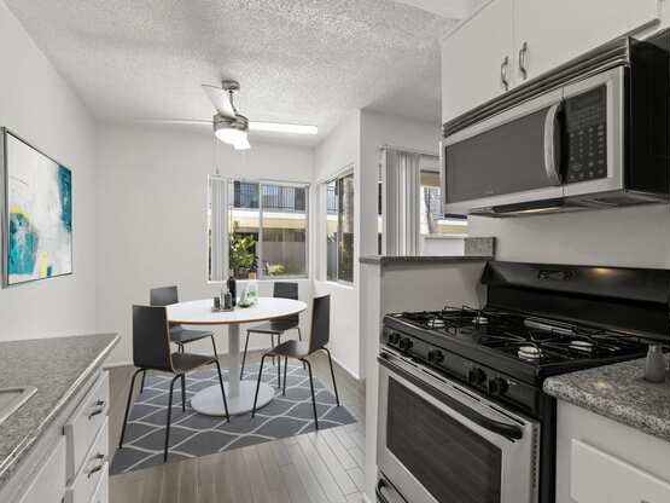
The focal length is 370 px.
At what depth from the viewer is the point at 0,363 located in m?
1.24

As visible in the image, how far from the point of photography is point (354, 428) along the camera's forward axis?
8.73 feet

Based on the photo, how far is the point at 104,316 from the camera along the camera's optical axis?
409cm

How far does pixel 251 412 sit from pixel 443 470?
1.97 meters

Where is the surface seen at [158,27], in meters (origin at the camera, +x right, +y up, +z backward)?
(-1.09, 1.39, -2.33)

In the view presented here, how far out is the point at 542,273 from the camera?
5.39ft

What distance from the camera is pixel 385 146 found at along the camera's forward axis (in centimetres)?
367

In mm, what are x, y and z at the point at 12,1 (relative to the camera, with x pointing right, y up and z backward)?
(-1796, 1395, -2147)

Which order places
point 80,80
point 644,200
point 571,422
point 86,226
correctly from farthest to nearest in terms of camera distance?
point 86,226, point 80,80, point 644,200, point 571,422

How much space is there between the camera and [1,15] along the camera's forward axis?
2153 mm

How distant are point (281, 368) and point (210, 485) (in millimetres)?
1953

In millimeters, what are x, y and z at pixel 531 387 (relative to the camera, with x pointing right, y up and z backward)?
(541, -372, -977)

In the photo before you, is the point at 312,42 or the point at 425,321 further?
the point at 312,42

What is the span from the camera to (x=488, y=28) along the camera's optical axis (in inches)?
60.9

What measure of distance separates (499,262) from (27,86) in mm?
3123

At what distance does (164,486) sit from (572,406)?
214cm

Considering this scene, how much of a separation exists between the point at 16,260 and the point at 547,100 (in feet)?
9.53

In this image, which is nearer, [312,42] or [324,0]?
[324,0]

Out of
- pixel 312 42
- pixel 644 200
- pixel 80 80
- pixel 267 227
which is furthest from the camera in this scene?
pixel 267 227

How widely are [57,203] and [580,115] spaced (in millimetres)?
3472

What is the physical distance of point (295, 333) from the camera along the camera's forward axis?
15.9 ft

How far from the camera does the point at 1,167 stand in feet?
7.06

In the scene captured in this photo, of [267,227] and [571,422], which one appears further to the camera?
[267,227]
